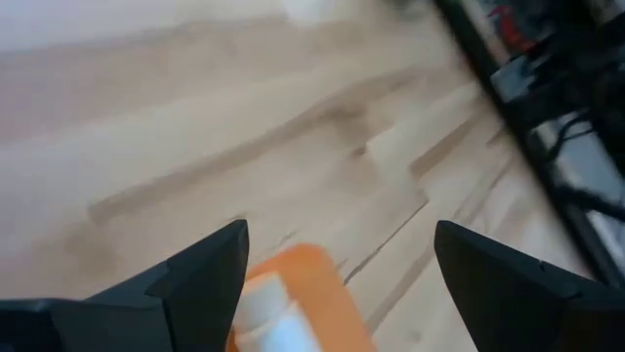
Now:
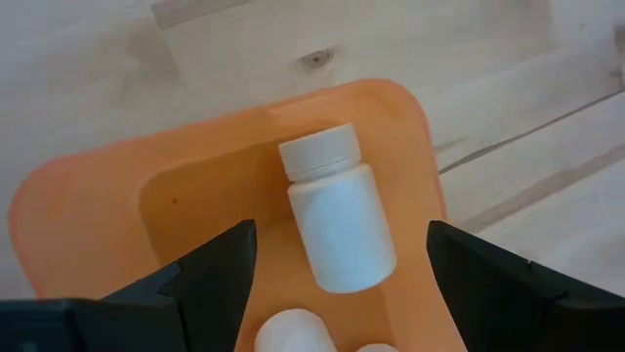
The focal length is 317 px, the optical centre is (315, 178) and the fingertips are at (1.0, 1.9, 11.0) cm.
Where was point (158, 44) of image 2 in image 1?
[96, 238]
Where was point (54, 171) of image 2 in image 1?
out of view
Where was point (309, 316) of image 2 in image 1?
out of view
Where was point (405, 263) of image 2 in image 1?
out of view
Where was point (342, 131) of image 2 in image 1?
[273, 282]
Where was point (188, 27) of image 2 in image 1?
[122, 219]
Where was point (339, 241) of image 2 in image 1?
out of view
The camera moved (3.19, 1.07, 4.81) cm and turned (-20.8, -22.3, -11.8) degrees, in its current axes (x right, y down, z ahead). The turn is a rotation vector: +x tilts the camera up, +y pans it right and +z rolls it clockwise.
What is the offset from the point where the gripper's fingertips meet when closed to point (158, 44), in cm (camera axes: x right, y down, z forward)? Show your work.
Match in image 1: (96, 238)
Lens distortion: small
Without the rotation = (96, 238) rotated by (20.8, 22.3, 11.8) degrees = (248, 93)
Disparity in x = 248 - 158 = 90 px
Pixels from centre = 248 - 315 = -67 px
Depth = (focal length * move right - pixels from centre * move ahead) / disparity = (317 * 3.19 - (-67) * 4.81) / 90 = (1011.23 - (-322.27)) / 90 = 1333.5 / 90 = 14.8 cm
Right of the camera = (x - centre x) * depth / focal length = (158 - 315) * 14.8 / 317 = -7.3 cm
Down from the camera = (y - centre y) * depth / focal length = (44 - 178) * 14.8 / 317 = -6.3 cm
Offset = (right, down, depth) - fingertips = (-7.3, -6.3, 14.8) - (1.0, 1.9, 11.0) = (-8.3, -8.2, 3.8) cm
If I closed now, would that point be between the fingertips? no
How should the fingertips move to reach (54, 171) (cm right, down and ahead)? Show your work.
Match in image 1: out of view, so can't triangulate
Depth by eye ~ 14.5 cm
Right of the camera ~ -12.1 cm
Down from the camera ~ -0.3 cm
Offset = (right, down, depth) - fingertips = (-12.1, -0.3, 14.5) - (1.0, 1.9, 11.0) = (-13.1, -2.2, 3.5) cm
If I closed now, would that point be between the fingertips? no
